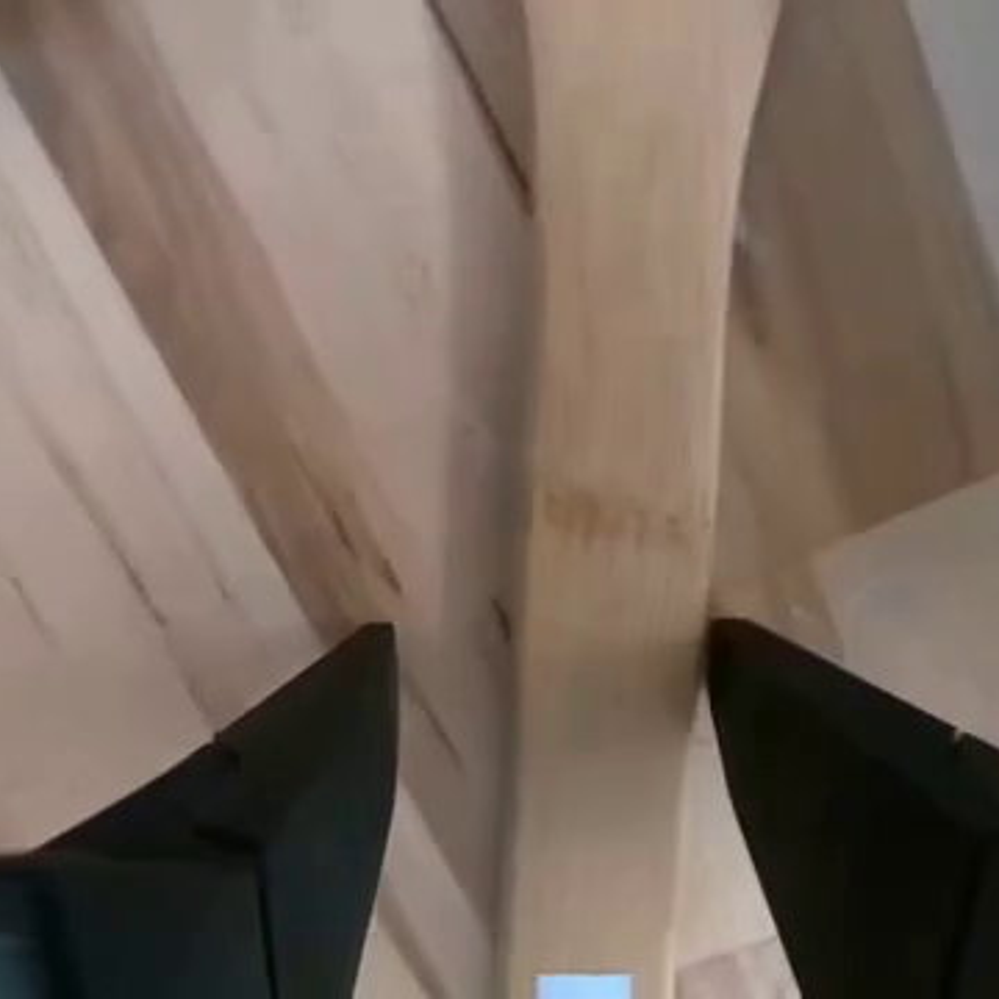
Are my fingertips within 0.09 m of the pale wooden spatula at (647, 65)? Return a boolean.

True

